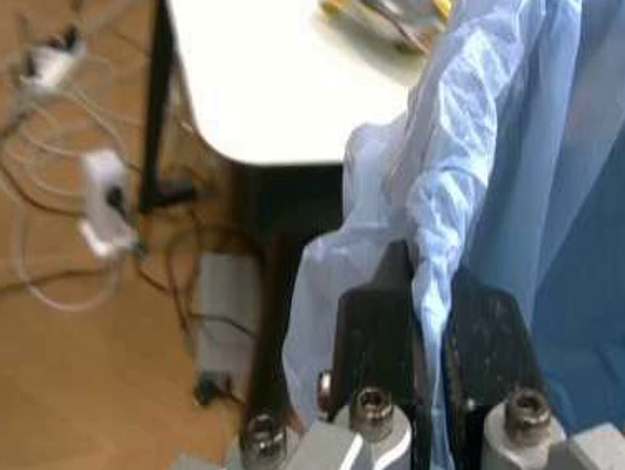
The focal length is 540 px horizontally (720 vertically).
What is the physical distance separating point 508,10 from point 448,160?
38 mm

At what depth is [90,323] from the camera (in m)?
1.149

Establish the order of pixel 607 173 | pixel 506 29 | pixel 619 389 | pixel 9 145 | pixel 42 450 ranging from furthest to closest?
1. pixel 9 145
2. pixel 42 450
3. pixel 619 389
4. pixel 607 173
5. pixel 506 29

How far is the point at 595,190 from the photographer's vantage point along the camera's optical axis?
183mm

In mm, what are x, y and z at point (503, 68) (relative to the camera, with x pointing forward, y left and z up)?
(120, -44, 28)

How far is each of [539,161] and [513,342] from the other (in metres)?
0.069

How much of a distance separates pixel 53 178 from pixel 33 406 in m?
0.495

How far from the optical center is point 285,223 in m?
0.315

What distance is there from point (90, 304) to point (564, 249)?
1.135 m

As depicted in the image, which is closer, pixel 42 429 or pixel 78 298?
pixel 42 429

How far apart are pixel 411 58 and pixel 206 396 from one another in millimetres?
835

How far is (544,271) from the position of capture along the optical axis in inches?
7.59

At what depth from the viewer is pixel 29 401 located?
102.9cm

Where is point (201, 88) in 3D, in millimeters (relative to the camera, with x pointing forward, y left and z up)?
(293, 56, 57)

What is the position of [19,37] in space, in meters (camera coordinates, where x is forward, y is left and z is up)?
(1.686, 0.840, 0.425)

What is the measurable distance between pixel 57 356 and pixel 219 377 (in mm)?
310

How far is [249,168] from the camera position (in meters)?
0.279

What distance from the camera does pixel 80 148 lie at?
57.33 inches

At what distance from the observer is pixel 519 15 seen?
12.4 cm

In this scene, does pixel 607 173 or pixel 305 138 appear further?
pixel 305 138

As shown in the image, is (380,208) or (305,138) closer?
(380,208)

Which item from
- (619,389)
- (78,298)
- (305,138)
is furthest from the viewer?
(78,298)

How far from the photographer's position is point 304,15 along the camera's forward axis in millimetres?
359
